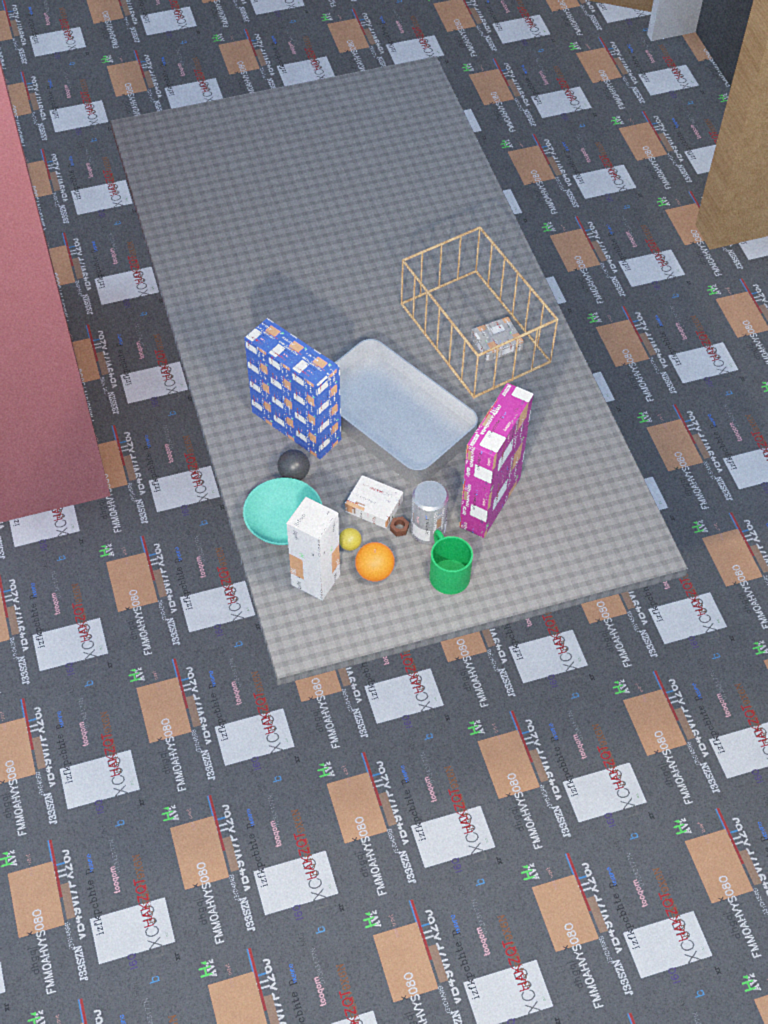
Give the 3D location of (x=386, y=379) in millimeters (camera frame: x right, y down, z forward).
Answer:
(5, -268, 3003)

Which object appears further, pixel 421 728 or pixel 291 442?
pixel 421 728

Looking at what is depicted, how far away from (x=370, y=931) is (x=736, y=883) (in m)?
0.83

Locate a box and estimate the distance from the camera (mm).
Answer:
[314,548], 2582 mm

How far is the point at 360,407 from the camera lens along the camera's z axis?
296.4 cm

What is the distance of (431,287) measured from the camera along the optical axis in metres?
3.15

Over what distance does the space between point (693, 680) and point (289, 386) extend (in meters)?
1.42

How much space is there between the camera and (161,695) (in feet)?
11.77

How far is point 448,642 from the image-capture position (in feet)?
12.06

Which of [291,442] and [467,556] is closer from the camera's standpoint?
[467,556]

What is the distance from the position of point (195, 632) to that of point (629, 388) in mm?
1386

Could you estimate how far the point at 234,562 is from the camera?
3.80 metres

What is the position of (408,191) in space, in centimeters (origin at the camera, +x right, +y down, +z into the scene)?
(5.4, -71.2, 330.1)

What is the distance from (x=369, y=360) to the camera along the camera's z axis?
3.03 meters

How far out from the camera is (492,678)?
362.1 cm

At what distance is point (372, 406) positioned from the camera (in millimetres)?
2965

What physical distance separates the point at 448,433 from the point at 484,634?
2.935ft

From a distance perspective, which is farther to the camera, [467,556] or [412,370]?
[412,370]
